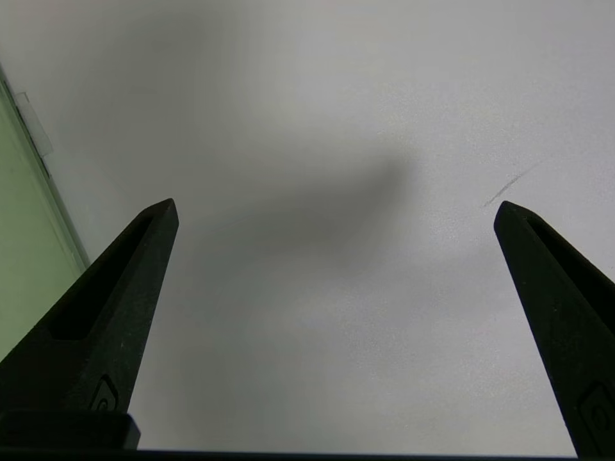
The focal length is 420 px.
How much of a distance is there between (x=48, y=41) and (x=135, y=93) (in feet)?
0.158

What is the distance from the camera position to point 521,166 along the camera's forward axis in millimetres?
187

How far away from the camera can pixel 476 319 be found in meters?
0.200

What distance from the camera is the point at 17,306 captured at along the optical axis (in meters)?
0.214

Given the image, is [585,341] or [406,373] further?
[406,373]

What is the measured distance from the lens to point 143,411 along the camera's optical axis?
22.2 centimetres

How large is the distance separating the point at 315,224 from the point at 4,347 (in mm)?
181

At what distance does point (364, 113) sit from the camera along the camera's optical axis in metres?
0.188

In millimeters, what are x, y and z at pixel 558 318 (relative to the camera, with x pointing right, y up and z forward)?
(52, -18, 86)

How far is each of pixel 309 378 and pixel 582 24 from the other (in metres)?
0.201

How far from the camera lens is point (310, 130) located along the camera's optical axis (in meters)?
0.190

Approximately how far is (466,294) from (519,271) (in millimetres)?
101

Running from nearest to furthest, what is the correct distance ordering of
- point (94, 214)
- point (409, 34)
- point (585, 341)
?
point (585, 341) < point (409, 34) < point (94, 214)

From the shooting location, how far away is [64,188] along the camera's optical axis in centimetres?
20.3

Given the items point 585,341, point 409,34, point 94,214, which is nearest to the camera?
point 585,341

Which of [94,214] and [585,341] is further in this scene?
[94,214]

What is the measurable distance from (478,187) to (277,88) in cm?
10.2

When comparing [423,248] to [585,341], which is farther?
[423,248]

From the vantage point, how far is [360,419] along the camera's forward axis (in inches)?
8.40

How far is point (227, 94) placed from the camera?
0.190 metres

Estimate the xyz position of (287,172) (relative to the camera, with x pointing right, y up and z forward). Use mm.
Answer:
(-9, 27, 194)

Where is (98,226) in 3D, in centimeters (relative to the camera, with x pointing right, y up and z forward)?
(-10.5, 0.2, 20.5)

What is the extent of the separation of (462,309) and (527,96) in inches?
3.95
